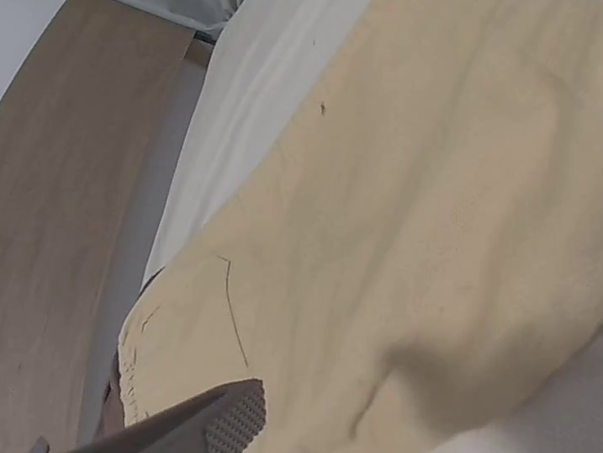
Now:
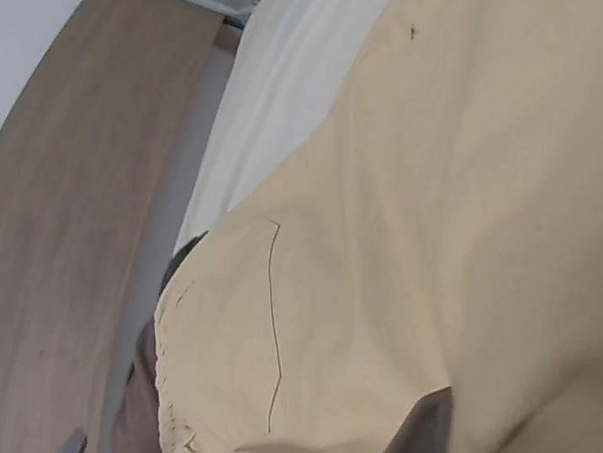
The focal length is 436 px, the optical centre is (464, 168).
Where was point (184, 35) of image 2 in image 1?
[156, 50]
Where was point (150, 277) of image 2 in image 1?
[123, 294]
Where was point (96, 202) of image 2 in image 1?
[70, 219]
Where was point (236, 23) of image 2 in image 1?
[207, 39]
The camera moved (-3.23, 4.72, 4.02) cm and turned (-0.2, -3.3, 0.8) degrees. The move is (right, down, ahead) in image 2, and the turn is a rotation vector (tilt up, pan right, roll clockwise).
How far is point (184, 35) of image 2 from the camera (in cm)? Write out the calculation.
Same point in image 1: (156, 50)
Lens distortion: too large to triangulate
Depth by eye ≈ 105.6 cm
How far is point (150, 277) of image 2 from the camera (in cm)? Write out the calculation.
Same point in image 1: (123, 294)
Lens distortion: too large to triangulate
Depth by eye ≈ 78.4 cm
